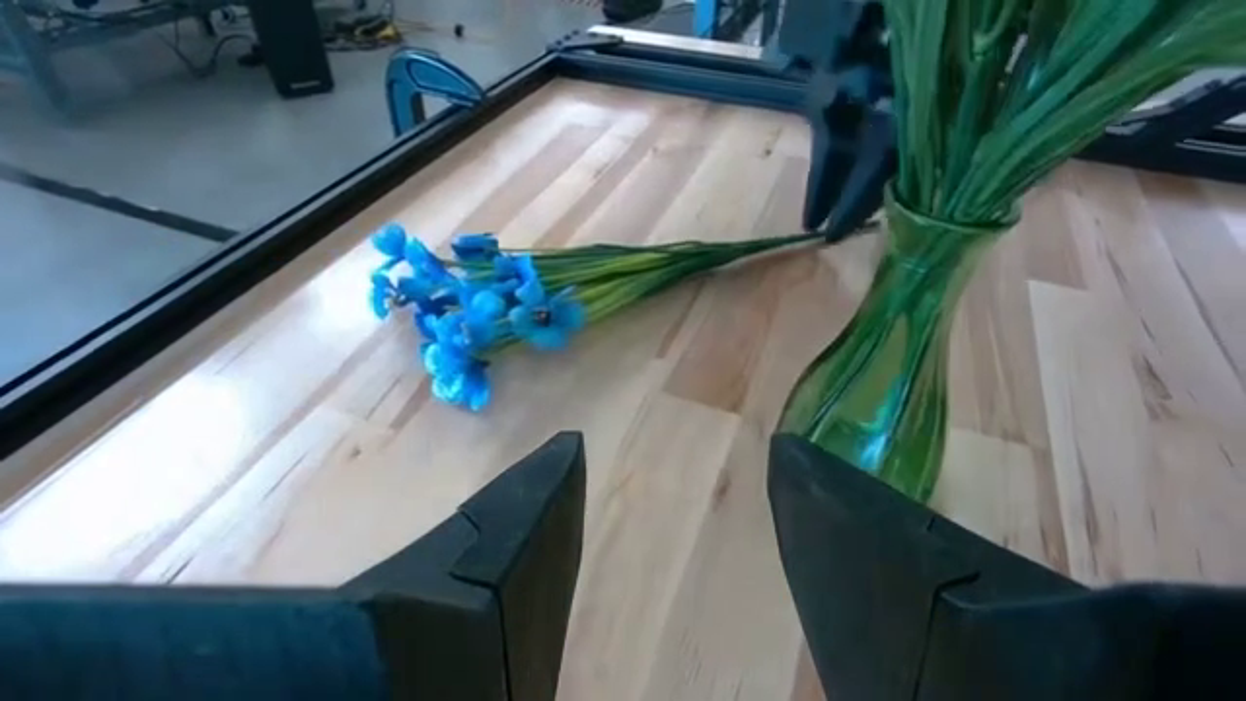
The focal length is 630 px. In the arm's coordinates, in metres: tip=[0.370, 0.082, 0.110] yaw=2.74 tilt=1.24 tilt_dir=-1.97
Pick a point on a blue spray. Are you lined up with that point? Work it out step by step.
Blue spray: at (468, 310)
Spot straight below the gripper: below the image
Gap right in the image ≈ -0.082 m
Gap up in the image ≈ 0.160 m
Image right, in the arm's axes = (cos(yaw), sin(yaw)) = (cos(2.74), sin(2.74)) = (-0.920, 0.391)
Image up, in the arm's axes = (-sin(yaw), cos(yaw)) = (-0.391, -0.920)
Move = gap right × image right + gap up × image up = -0.082 × (-0.920, 0.391) + 0.160 × (-0.391, -0.920) = (0.013, -0.179) m
Target = tip + move = (0.370, 0.082) + (0.013, -0.179) = (0.383, -0.097) m
Length of the move = √(0.013² + (-0.179)²) = 0.179 m
Lined up (within 0.02 m)? 0.179 ≥ 0.02, so no
